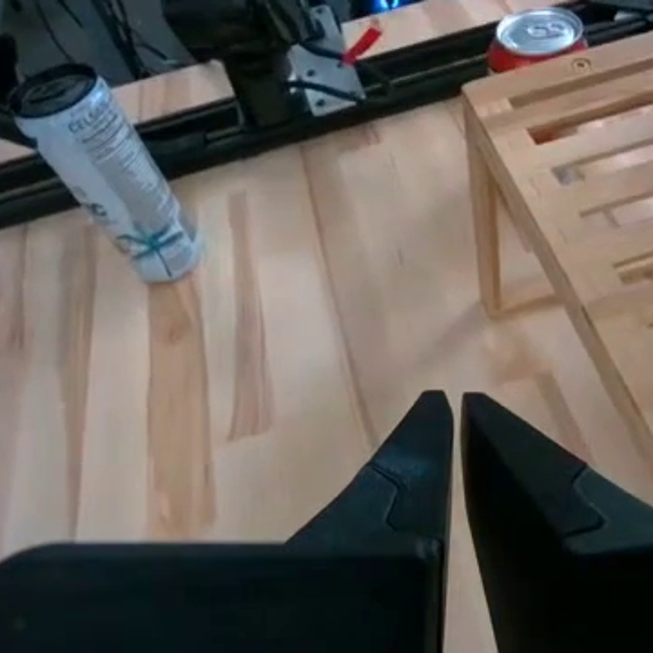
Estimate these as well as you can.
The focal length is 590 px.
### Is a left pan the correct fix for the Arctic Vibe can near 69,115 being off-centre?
yes

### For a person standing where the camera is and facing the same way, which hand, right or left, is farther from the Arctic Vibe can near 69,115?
right

